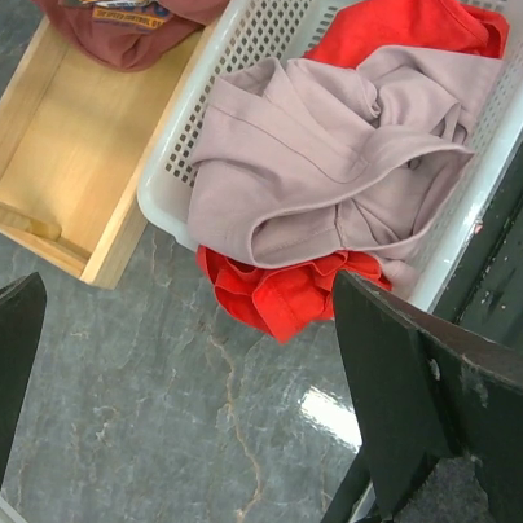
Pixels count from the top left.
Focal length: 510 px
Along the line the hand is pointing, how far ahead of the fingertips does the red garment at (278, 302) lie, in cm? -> Something like 11.0 cm.
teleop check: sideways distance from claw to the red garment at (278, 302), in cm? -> About 6.5 cm right, I think.
